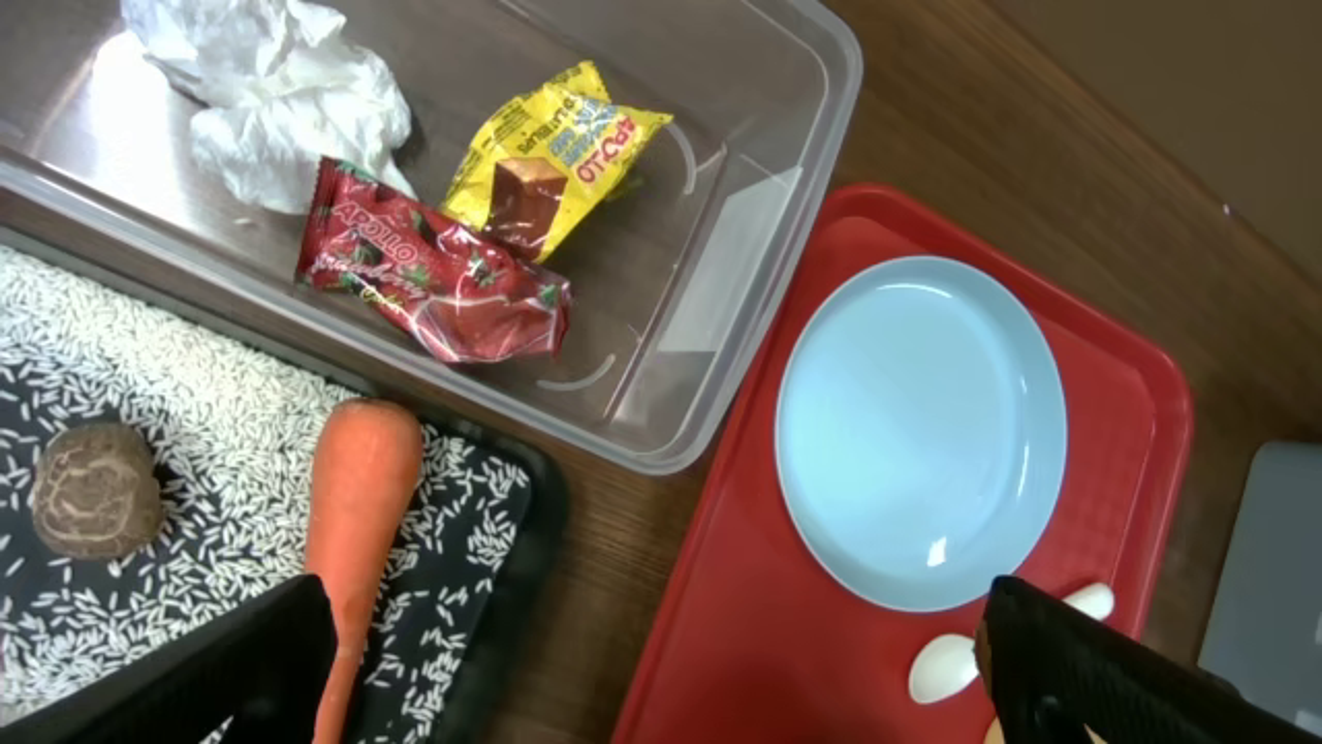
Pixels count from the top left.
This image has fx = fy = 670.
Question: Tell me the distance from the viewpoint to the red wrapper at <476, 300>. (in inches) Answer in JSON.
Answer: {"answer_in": 10.3}

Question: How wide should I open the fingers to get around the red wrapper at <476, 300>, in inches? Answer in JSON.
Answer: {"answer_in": 1.9}

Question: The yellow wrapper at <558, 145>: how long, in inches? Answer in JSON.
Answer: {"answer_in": 3.2}

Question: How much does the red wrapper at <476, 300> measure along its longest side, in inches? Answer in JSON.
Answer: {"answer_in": 4.1}

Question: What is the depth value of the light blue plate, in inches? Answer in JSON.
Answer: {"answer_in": 14.5}

